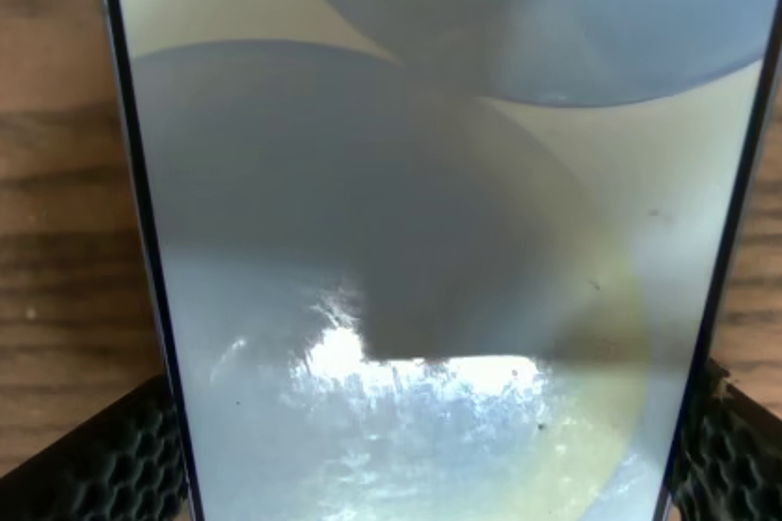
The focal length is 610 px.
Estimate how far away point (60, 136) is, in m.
0.081
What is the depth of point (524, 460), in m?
0.090
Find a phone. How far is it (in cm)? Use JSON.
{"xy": [449, 71], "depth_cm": 6.8}
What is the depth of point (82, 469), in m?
0.069
